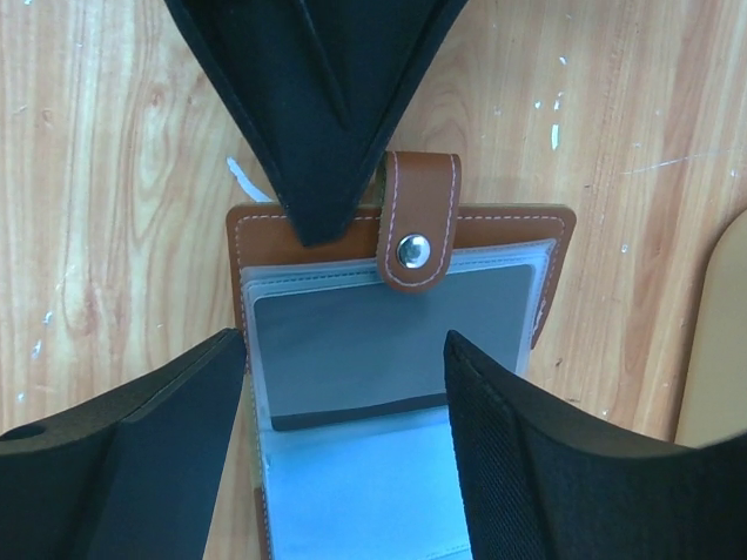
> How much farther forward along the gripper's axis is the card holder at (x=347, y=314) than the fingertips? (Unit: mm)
7mm
